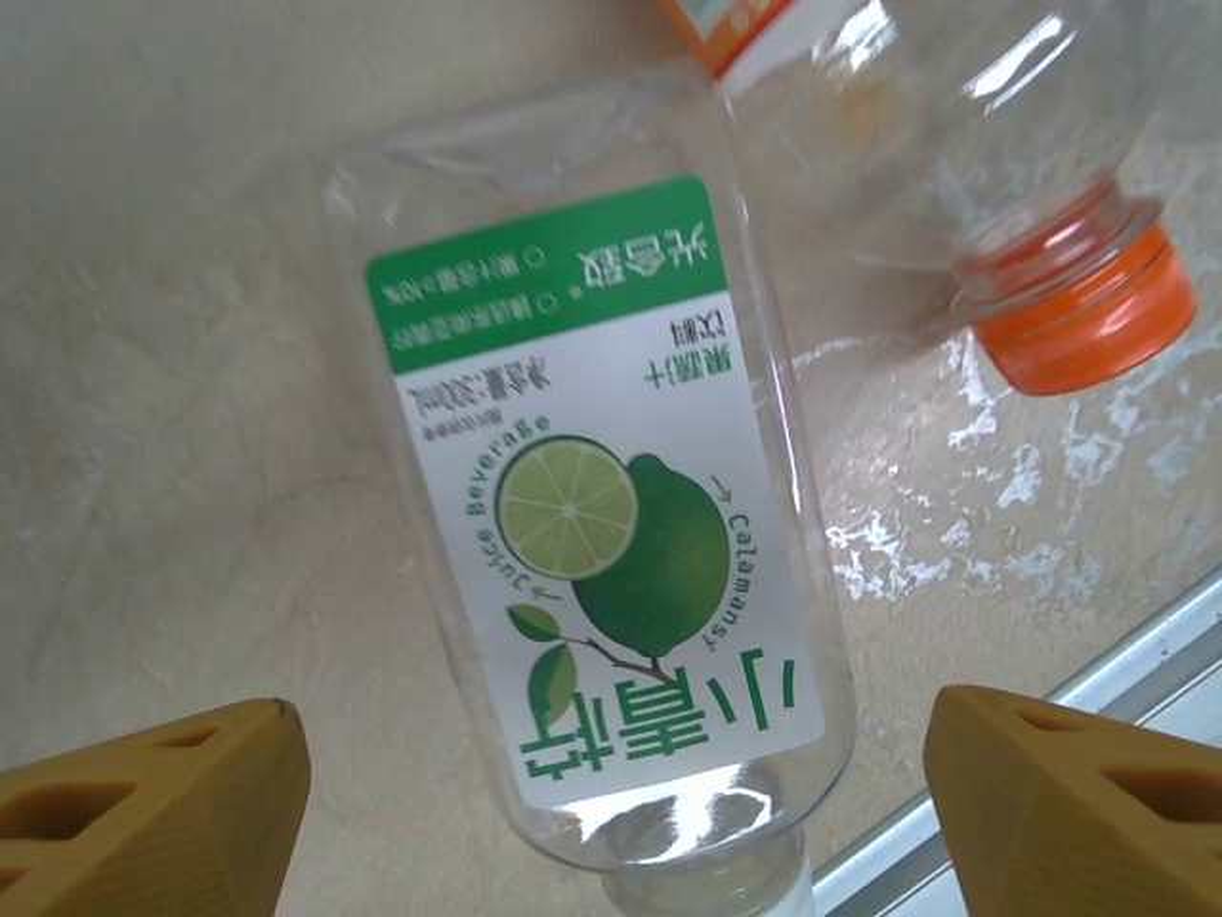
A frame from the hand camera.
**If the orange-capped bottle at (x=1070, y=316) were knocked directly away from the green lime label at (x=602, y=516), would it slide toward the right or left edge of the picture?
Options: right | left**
right

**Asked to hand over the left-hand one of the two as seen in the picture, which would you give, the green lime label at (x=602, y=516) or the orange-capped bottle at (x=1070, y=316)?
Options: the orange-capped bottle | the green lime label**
the green lime label

